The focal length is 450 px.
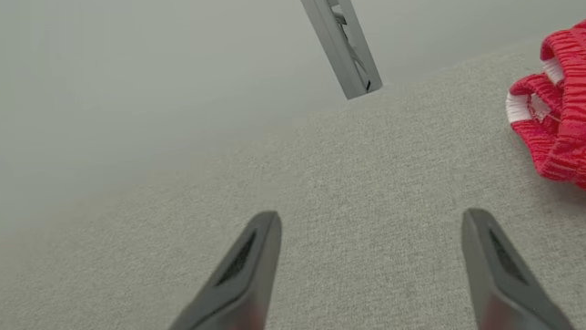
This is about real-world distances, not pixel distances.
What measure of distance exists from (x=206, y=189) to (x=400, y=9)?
41.9 centimetres

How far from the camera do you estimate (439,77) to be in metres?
0.385

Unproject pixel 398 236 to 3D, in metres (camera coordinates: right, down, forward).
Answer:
(0.056, 0.038, 0.233)

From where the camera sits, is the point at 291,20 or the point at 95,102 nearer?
the point at 291,20

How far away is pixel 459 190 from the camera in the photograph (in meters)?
0.238

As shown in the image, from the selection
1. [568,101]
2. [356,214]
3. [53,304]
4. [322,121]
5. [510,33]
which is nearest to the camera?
[568,101]

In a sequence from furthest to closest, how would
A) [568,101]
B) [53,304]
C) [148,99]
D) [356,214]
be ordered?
[148,99] → [53,304] → [356,214] → [568,101]

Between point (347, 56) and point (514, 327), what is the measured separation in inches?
25.95

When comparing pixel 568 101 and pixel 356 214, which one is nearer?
pixel 568 101

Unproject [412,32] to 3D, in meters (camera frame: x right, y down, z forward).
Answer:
(0.178, -0.198, 0.659)

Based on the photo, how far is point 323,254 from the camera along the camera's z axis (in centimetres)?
24.9

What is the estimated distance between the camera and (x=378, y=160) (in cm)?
30.3

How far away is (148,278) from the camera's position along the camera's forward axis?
0.316m

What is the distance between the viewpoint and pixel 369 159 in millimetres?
310

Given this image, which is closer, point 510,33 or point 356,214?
point 356,214

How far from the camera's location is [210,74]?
2.453 feet

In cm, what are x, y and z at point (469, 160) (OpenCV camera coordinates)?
(10.5, -0.3, 25.6)

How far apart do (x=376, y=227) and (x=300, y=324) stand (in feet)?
0.221

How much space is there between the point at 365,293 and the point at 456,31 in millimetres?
543

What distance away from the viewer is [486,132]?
272 mm

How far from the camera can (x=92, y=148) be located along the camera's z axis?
2.816 ft

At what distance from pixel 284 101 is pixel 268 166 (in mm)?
388

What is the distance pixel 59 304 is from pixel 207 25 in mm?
476
